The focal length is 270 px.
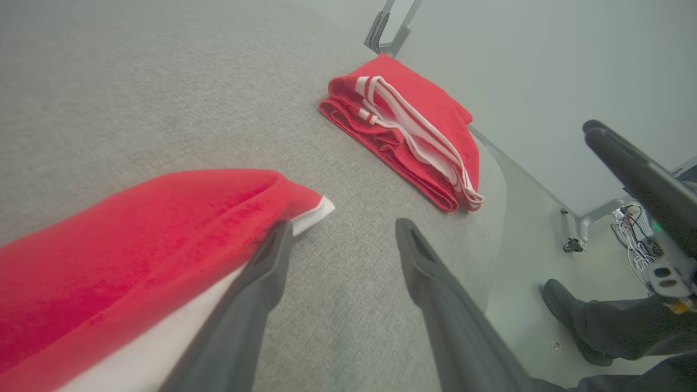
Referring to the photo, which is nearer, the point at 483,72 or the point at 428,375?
the point at 428,375

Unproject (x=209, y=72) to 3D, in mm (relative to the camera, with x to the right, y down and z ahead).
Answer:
(-107, -106, 202)

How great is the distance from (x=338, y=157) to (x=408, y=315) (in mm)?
127

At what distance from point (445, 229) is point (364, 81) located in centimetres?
14.7

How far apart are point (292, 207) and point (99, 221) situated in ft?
0.221

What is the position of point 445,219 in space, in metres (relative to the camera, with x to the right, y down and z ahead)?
(0.091, 0.009, 0.252)

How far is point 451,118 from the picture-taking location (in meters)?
0.313

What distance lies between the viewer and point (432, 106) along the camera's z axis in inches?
12.21

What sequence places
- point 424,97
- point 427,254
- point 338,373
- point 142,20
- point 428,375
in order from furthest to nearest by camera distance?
point 424,97 > point 142,20 > point 428,375 > point 338,373 > point 427,254

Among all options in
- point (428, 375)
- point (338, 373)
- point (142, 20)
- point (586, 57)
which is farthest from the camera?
point (586, 57)

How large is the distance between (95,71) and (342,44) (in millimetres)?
304

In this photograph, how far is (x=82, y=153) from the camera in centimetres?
12.4

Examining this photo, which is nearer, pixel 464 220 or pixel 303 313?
pixel 303 313

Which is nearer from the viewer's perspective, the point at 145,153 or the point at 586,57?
the point at 145,153

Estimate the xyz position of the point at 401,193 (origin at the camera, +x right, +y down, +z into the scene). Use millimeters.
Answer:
(45, -14, 232)

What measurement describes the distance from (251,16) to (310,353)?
357 mm

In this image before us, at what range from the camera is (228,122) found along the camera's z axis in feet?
0.588

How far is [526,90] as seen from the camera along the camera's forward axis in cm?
125.9

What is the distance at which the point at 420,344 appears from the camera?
17.1 cm

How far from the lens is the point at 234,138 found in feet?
0.571

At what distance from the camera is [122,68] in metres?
0.166

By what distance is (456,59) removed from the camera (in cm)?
126.6

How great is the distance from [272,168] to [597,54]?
1.525m
